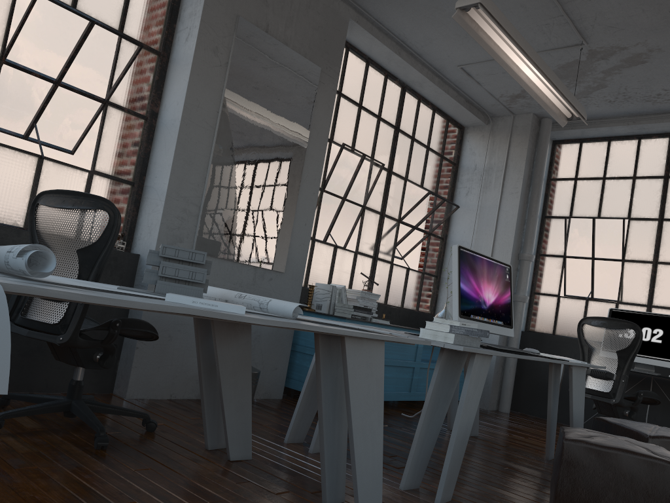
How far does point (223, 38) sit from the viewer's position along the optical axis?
3.90 metres

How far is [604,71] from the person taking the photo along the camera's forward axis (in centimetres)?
516

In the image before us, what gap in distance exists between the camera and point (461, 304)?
331 centimetres

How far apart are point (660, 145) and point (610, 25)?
7.17 feet

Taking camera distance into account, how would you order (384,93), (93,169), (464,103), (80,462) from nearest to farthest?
(80,462) → (93,169) → (384,93) → (464,103)

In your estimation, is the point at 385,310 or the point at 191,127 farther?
the point at 385,310

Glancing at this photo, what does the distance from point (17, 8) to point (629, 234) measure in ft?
105

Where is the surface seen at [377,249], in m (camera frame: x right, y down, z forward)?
(0.42, -0.19, 5.84)

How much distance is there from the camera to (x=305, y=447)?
3.15 metres

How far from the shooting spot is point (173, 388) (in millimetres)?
3827

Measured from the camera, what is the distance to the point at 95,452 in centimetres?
242

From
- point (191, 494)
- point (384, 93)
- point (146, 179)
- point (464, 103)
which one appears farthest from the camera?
point (464, 103)

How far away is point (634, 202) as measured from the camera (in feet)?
20.2

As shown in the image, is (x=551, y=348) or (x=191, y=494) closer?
(x=191, y=494)

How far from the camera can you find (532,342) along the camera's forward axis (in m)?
6.46

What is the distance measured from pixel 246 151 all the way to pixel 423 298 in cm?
320

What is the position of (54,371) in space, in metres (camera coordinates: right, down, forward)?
(-1.64, 0.60, 3.40)

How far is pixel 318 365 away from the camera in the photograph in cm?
213

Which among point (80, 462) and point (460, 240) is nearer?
point (80, 462)

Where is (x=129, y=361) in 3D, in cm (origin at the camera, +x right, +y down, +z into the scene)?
(-128, 59, 362)

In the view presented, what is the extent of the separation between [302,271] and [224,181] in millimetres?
1036

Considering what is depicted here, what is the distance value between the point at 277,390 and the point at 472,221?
3.27 meters

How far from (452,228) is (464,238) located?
0.65 feet
